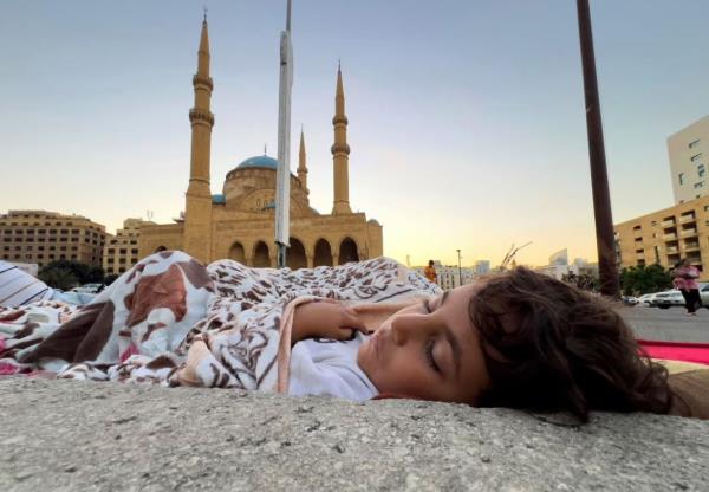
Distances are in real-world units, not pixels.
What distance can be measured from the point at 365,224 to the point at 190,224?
846 centimetres

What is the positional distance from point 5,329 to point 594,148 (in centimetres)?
341

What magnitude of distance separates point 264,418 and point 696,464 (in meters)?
0.53

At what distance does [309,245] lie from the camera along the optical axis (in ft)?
64.3

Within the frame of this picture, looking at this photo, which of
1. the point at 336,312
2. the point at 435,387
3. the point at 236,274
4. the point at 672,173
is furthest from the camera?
the point at 672,173

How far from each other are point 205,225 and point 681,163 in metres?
42.2

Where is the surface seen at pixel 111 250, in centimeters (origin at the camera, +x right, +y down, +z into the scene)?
(-3140, 53, 4847)

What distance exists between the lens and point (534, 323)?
0.75 meters

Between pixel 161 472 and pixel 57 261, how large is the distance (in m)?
42.7

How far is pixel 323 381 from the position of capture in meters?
0.85

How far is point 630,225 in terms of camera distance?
37.0m

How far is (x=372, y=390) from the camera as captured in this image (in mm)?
896

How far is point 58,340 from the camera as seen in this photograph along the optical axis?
133 cm

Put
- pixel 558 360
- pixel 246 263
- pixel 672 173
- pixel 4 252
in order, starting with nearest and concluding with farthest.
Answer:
pixel 558 360 < pixel 246 263 < pixel 672 173 < pixel 4 252

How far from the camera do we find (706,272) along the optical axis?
93.5 feet

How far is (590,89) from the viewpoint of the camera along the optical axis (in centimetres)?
271

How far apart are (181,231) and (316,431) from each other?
21153 mm

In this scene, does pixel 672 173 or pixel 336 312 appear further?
pixel 672 173

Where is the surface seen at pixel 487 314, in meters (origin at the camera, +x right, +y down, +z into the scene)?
(0.29, 0.15, 0.80)

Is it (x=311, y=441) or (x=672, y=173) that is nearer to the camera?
(x=311, y=441)

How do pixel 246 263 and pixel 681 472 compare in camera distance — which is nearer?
pixel 681 472

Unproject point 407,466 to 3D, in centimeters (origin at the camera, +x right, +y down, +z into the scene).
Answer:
(5, 23, 39)

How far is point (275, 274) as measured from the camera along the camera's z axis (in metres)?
2.63
